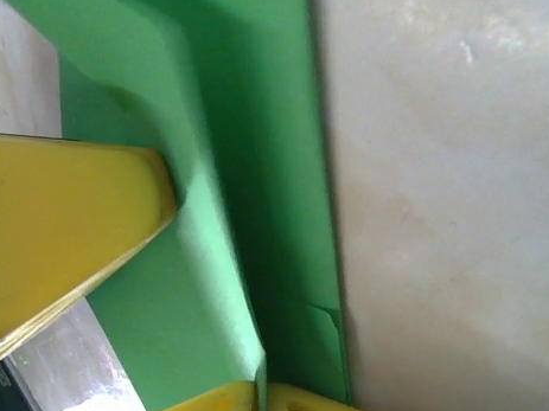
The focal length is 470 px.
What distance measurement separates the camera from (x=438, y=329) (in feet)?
0.221

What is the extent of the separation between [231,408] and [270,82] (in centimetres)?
5.4

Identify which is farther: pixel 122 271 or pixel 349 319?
pixel 122 271

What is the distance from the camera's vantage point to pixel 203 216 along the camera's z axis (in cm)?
9.6

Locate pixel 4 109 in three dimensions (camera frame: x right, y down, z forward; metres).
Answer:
(-0.115, -0.041, 0.194)

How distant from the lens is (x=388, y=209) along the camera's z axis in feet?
0.227

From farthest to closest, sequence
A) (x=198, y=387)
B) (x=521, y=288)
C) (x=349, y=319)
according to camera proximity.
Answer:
(x=198, y=387)
(x=349, y=319)
(x=521, y=288)

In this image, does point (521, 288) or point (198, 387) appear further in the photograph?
point (198, 387)

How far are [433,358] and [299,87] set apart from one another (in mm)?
46

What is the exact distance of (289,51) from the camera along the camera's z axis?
7.2cm

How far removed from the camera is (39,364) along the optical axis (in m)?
0.258

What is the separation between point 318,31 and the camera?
0.071 m

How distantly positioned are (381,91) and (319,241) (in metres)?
0.026

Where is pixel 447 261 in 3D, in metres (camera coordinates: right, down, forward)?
(0.024, 0.008, 0.064)

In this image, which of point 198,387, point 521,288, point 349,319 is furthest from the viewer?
point 198,387

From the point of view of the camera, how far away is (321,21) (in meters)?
0.070

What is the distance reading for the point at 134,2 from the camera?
92 mm

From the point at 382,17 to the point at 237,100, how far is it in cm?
2.8

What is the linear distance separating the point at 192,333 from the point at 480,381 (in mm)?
70

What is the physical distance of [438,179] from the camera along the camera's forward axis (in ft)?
0.205

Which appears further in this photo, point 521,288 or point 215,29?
point 215,29

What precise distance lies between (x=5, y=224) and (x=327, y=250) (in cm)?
5.1

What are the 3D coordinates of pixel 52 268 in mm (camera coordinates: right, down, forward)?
(-35, 10, 73)
